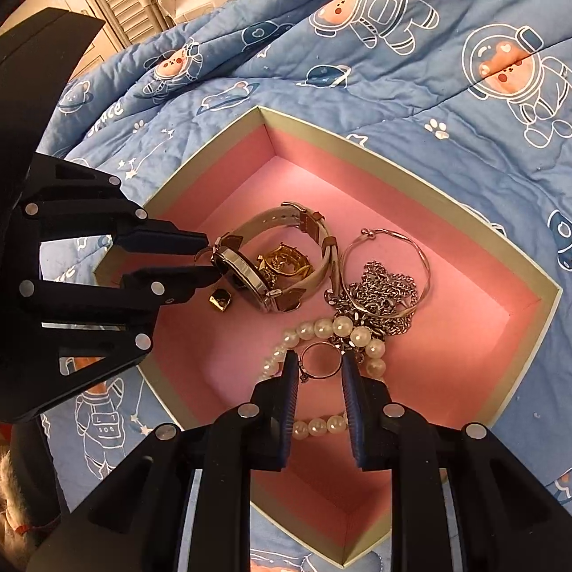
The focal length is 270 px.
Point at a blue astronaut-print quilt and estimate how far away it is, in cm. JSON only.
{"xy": [471, 119], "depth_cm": 15.8}
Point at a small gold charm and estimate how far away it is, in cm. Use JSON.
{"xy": [221, 298], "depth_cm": 15.5}
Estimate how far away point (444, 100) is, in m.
0.167
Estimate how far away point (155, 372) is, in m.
0.109
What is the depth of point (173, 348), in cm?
14.8
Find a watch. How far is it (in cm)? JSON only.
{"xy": [236, 268], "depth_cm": 12.3}
